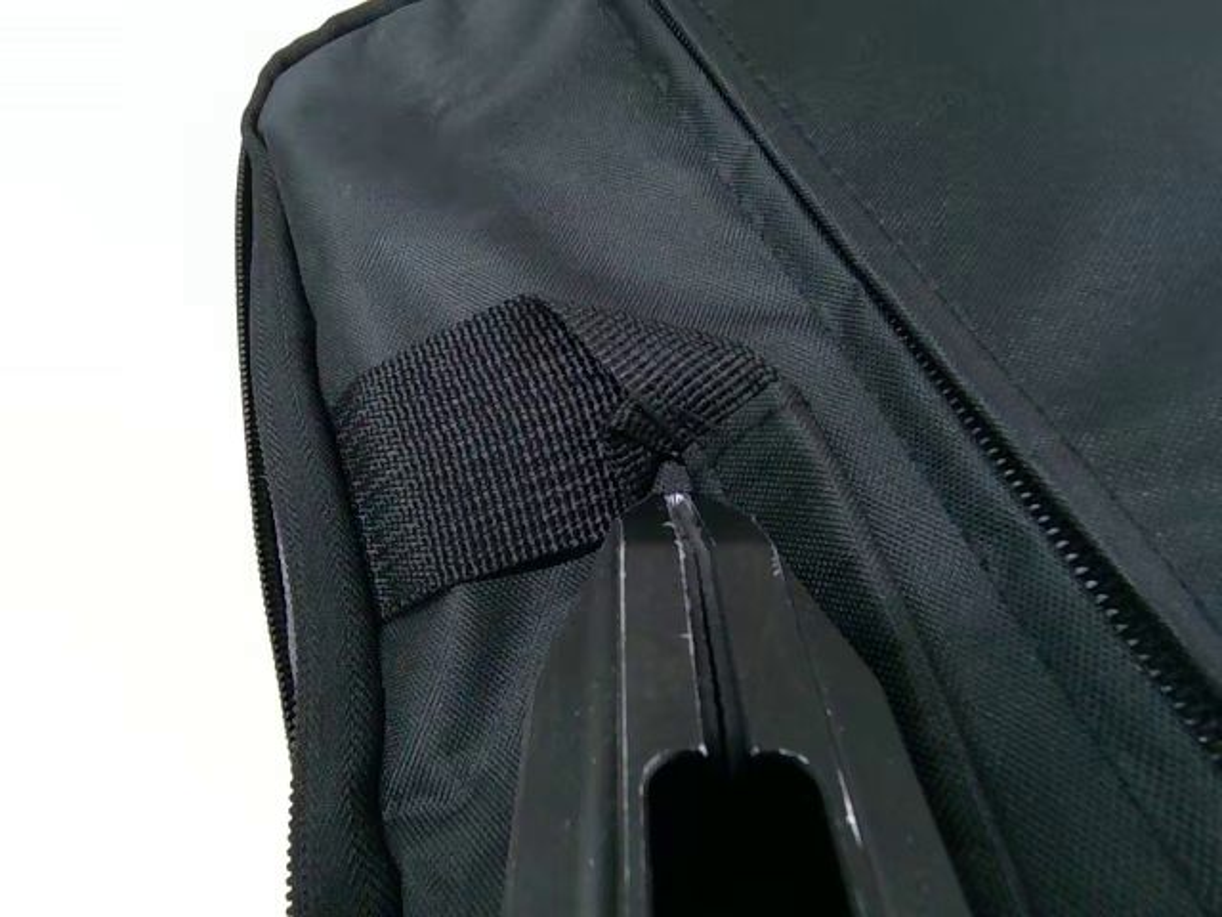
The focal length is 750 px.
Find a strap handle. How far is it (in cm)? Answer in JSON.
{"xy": [516, 449], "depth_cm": 10.8}
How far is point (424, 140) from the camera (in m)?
0.15
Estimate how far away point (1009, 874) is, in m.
0.07
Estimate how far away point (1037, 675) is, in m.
0.08
